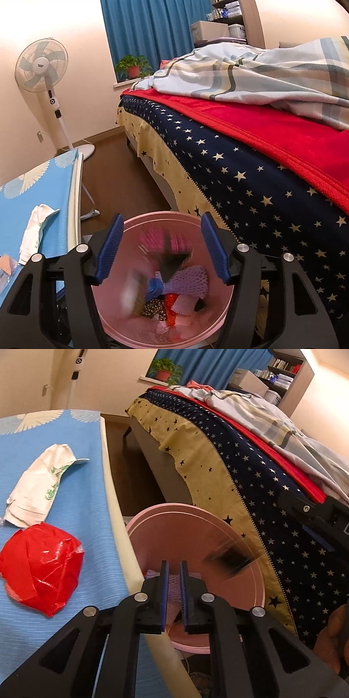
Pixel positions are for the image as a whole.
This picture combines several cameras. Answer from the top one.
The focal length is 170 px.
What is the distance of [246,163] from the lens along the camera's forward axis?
164 mm

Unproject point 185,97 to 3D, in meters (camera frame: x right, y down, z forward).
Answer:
(0.029, -0.188, 0.373)

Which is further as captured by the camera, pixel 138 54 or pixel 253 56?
pixel 138 54

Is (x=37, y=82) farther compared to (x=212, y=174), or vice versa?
(x=37, y=82)

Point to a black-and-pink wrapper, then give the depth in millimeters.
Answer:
(167, 244), 335 millimeters

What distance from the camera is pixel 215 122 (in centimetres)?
22.8

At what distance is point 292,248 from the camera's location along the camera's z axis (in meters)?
0.122

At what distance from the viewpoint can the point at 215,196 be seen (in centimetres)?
23.7

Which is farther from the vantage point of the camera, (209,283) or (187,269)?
(187,269)

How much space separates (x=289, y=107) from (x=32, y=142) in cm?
136.7

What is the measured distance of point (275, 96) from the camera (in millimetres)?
197

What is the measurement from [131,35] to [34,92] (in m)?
1.499

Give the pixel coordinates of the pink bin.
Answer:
[221,309]

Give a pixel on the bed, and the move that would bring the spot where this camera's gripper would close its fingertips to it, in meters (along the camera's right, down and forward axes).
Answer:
[253,152], offset (0.096, -0.062, 0.037)

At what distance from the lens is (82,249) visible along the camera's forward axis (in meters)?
0.068

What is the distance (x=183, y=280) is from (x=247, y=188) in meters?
0.306

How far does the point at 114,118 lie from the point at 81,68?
61.9 cm

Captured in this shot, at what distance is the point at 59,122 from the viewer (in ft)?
3.487

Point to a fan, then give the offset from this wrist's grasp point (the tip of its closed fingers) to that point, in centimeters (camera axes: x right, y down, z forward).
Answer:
[41, 67], offset (-89.3, -79.8, 54.7)

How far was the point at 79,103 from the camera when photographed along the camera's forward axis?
48.64 inches

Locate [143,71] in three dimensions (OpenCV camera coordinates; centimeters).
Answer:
(-33.6, -118.9, 160.3)
